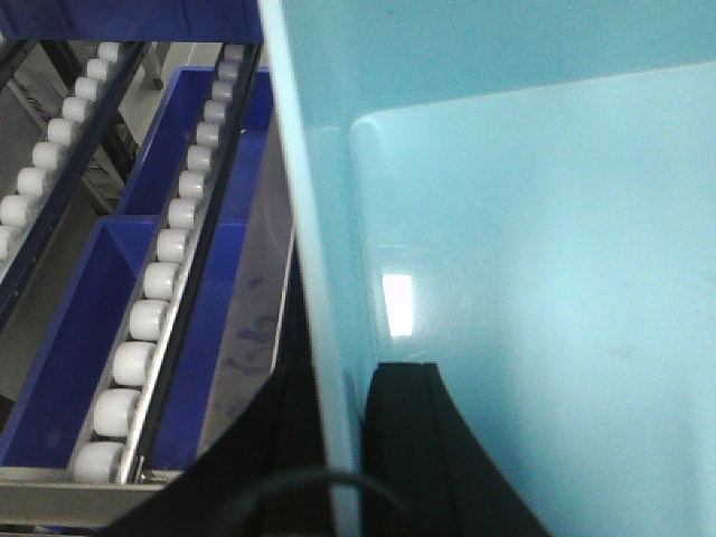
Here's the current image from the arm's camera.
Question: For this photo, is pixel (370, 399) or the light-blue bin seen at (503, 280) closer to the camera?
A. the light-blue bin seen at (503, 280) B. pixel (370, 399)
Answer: B.

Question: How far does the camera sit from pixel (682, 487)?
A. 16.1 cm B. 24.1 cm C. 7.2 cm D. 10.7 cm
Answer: A.

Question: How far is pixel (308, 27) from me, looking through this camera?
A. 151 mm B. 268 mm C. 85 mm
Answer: A.

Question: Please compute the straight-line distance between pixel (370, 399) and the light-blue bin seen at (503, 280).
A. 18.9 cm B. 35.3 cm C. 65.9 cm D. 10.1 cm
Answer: D.

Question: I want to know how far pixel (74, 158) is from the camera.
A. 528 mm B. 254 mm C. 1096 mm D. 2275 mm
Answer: A.

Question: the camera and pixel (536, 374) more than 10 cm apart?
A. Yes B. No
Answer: A.

